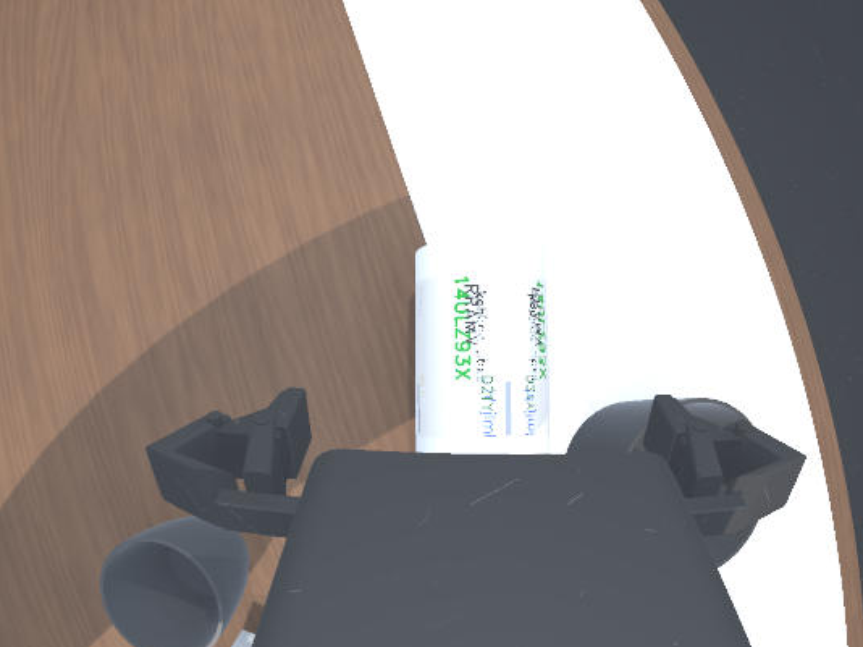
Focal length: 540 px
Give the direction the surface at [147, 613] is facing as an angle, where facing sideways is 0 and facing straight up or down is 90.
2 degrees
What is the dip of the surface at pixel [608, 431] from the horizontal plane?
89 degrees
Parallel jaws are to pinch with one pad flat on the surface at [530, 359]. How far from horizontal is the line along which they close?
57 degrees
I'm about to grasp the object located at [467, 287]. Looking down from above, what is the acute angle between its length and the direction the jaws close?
88 degrees
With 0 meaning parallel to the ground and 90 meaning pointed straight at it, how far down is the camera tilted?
82 degrees
